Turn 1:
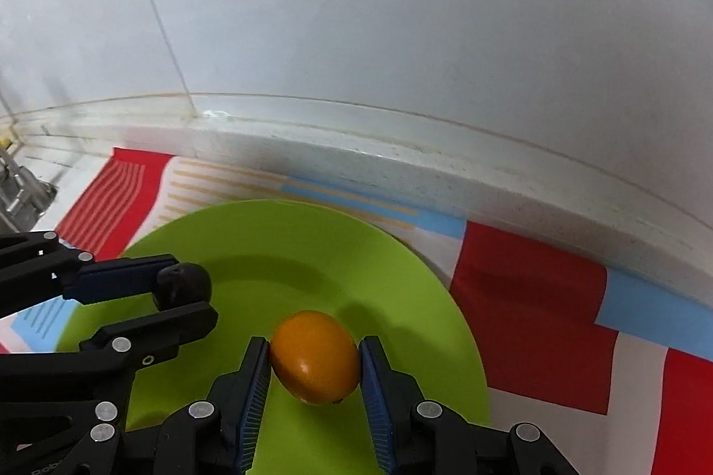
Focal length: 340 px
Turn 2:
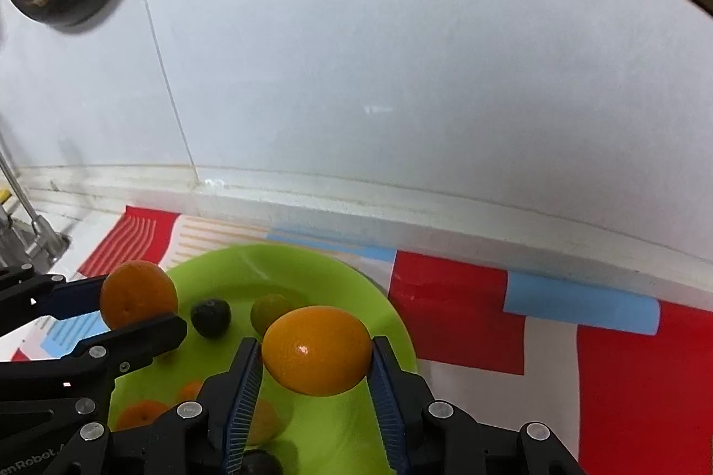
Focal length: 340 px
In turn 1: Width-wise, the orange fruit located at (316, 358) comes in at 1.1 in.
